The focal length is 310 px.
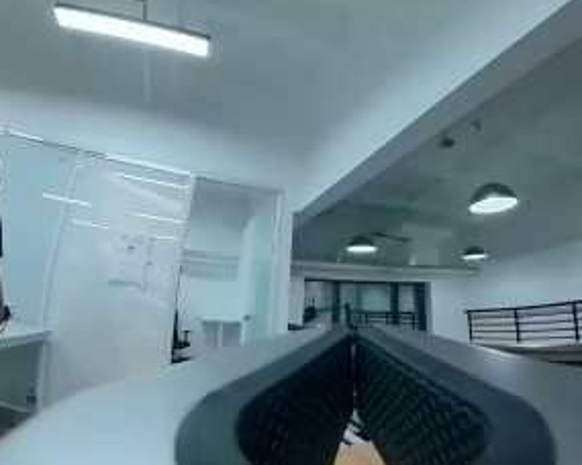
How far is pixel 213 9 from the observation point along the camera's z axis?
2607mm

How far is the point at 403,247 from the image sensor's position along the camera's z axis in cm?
604.0

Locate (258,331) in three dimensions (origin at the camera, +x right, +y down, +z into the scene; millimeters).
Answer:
(-380, 1115, 3515)

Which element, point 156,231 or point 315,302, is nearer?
point 156,231

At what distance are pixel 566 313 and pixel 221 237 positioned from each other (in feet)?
23.648

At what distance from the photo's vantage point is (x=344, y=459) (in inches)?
29.35

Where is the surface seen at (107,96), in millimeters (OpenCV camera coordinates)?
(-2104, -1418, 3084)

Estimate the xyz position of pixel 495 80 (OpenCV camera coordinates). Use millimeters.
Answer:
(945, -703, 1122)

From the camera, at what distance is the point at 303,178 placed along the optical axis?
354.1 cm

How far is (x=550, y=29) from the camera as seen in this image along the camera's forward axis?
775 mm

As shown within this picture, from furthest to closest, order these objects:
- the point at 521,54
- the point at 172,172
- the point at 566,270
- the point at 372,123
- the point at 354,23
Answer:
the point at 566,270
the point at 172,172
the point at 354,23
the point at 372,123
the point at 521,54

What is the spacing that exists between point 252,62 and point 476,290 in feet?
25.859

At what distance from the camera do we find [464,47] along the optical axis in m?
1.190

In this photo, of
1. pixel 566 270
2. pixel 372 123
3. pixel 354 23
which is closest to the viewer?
pixel 372 123

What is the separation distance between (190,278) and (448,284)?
640.0cm

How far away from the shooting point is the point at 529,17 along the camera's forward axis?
2.664 feet

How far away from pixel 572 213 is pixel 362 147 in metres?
5.863

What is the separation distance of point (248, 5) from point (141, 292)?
2931mm

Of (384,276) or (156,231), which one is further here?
(384,276)

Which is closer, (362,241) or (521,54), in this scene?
(521,54)

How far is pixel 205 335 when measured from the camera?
5957mm

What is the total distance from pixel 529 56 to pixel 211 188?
3125mm

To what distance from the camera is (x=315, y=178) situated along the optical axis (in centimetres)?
304.5
